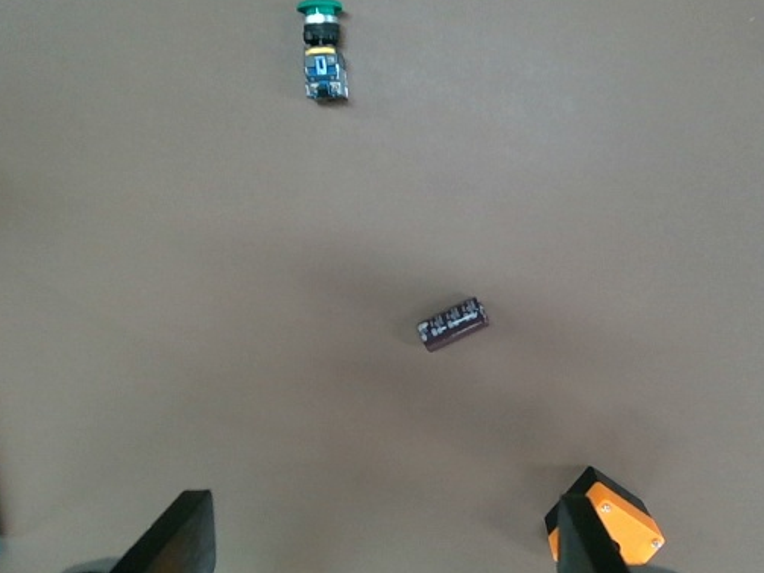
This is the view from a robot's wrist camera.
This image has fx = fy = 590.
The horizontal and vertical correction to target the green cap is 75mm left and 259mm up.
The separation between the fingertips and the small black component at column 462, row 319 measures 378mm.
Ignoring sideways offset, the green cap is ahead of the fingertips along the gripper's pointing direction by 347mm.
